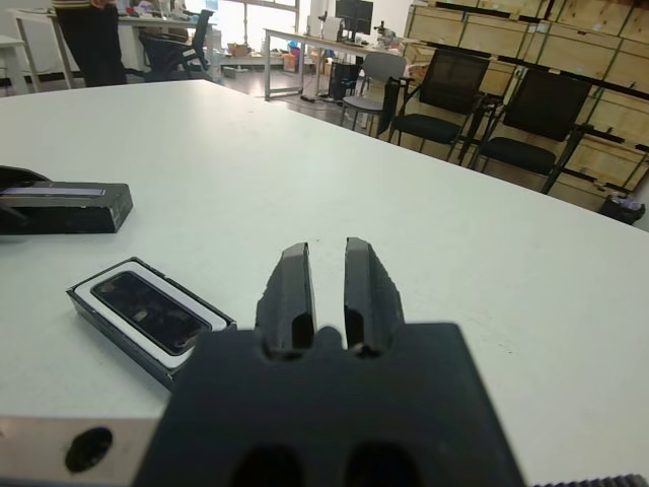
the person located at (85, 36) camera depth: 1636 mm.
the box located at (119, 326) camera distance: 183 mm.
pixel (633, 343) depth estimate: 265 mm.
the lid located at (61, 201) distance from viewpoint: 265 mm.
